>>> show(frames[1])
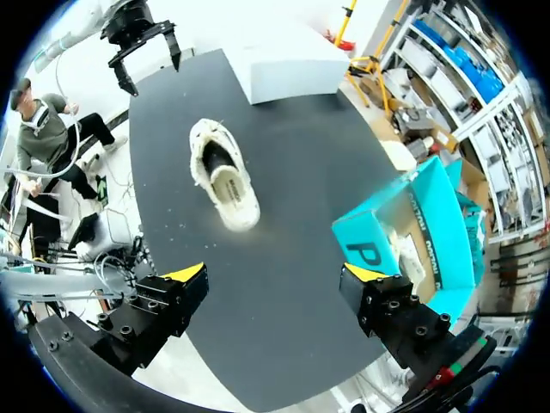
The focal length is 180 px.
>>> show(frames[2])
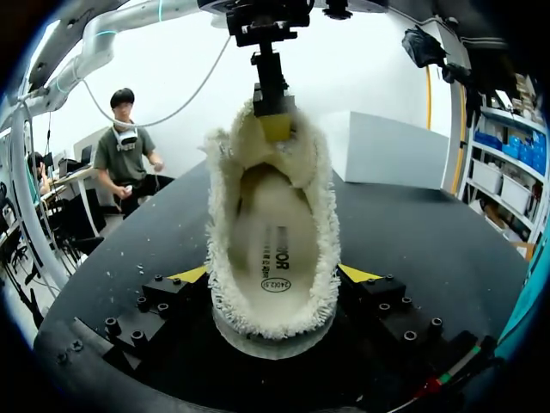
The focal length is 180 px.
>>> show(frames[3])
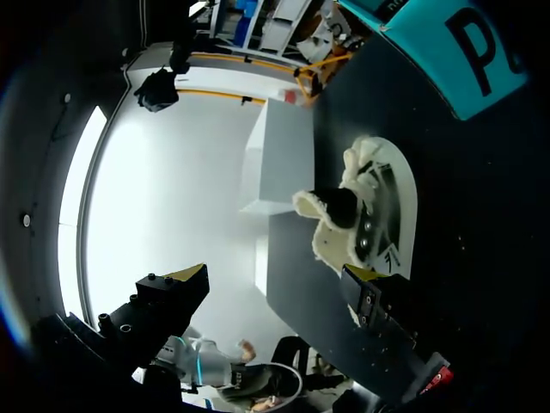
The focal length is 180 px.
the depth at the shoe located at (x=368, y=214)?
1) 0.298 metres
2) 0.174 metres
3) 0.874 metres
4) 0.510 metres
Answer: 2)
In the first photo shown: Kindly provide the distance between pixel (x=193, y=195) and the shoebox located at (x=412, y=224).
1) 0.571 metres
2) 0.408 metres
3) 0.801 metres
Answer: 1)
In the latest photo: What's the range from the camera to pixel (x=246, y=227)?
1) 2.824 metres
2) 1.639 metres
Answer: 2)
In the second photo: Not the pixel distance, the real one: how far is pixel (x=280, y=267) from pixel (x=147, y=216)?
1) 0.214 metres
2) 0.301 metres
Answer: 1)
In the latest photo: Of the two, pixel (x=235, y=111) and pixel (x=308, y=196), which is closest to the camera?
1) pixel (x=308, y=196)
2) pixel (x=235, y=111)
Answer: 1)
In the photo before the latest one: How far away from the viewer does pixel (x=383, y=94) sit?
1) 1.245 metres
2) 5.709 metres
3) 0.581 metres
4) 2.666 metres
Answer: 1)
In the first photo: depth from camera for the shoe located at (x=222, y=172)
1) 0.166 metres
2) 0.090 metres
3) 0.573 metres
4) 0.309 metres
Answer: 4)
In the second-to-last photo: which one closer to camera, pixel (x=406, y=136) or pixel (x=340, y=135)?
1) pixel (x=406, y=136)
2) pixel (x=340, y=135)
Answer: 1)
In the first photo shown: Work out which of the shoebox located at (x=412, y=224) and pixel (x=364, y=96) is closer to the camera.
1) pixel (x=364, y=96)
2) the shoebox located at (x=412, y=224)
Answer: 2)
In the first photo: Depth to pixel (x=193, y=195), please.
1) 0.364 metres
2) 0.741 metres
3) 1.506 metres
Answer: 1)
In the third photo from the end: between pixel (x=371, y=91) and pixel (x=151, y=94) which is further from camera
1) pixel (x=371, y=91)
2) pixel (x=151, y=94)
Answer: 1)
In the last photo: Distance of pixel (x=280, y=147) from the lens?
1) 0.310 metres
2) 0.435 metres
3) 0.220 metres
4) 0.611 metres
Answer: 2)
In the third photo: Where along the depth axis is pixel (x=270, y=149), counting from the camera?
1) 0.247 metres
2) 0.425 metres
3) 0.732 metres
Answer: 2)
